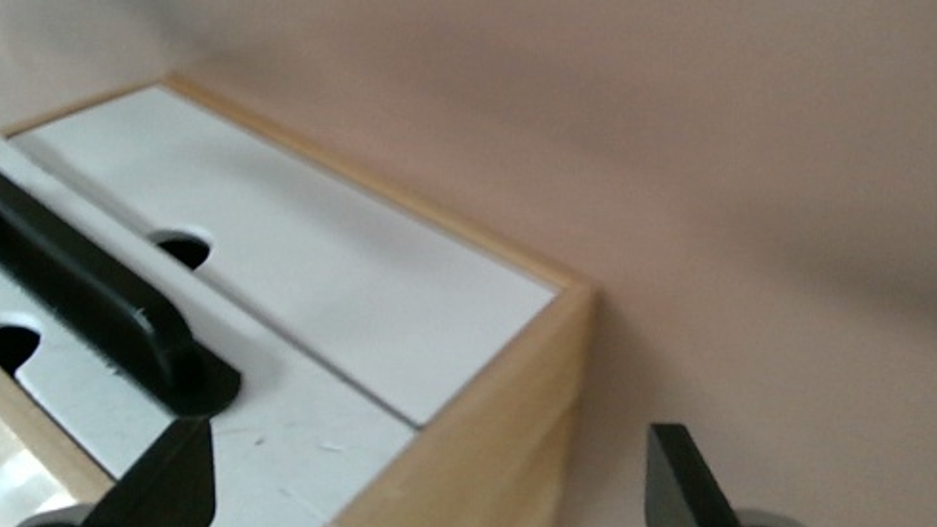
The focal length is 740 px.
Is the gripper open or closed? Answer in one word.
Open

Which direction and how far sideways to align the fingertips with the handle @ (x=84, y=284)?
0.147 meters left

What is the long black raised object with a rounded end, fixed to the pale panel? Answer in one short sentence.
It is a handle.

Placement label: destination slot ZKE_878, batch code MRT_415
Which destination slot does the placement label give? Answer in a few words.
ZKE_878

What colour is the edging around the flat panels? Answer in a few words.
Light wood brown

